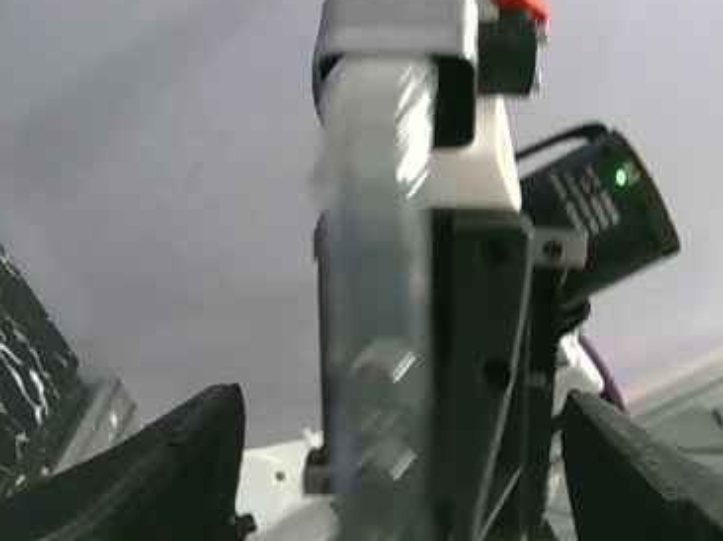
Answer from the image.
Give me the depth of the spot at (253, 18). (Unit: centimeters) Answer: around 71 centimetres
Tell me the distance between the camera and the spot at (569, 411). (Unit: centimeters) Answer: around 14 centimetres
Which sits in front relative to the camera, the spot at (123, 348) or the spot at (133, 22)? Answer: the spot at (133, 22)
How far does the camera sit from the spot at (477, 384) in centimeters? Answer: around 19 centimetres
Camera-to-spot at (123, 28) range in centimeters? Answer: around 71 centimetres
distance camera the spot at (182, 58)
(Unit: centimeters) Answer: around 72 centimetres
Could you work out the distance between the spot at (253, 18) and the spot at (182, 58) in centimeters? Answer: around 7 centimetres
